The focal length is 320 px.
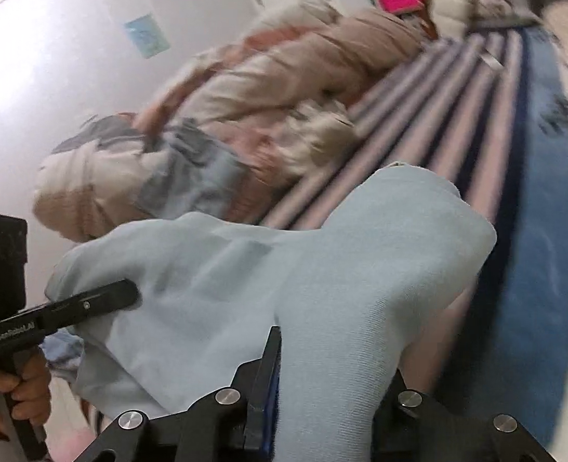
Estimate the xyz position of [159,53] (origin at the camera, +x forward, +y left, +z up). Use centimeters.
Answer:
(232.1, 110.0, 154.3)

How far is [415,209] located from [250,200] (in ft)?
1.32

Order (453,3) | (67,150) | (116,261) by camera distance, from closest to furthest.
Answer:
(116,261) → (67,150) → (453,3)

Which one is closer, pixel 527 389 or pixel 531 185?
pixel 527 389

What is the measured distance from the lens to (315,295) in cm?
10.6

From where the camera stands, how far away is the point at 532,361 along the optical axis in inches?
5.98

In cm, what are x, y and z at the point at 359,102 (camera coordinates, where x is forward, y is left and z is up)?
(71.8, -17.7, 31.4)

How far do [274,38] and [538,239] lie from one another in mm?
824

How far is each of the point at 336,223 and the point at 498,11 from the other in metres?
1.85

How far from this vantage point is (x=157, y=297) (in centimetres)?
21.4

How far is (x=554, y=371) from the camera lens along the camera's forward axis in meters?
0.14

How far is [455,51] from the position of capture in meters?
0.76

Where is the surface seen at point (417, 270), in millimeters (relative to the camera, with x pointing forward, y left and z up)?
(99, -44, -13)

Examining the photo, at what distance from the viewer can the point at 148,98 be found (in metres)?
2.32

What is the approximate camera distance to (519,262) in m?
0.21

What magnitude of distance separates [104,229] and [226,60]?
55.2 cm

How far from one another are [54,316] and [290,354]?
0.568 feet

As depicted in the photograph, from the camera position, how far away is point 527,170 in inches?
11.21

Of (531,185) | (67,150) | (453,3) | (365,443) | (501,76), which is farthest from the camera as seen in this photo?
(453,3)

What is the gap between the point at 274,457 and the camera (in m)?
0.07

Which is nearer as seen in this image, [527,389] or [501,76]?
[527,389]

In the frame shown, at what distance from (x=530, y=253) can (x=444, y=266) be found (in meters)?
0.19

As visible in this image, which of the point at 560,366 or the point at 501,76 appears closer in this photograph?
the point at 560,366
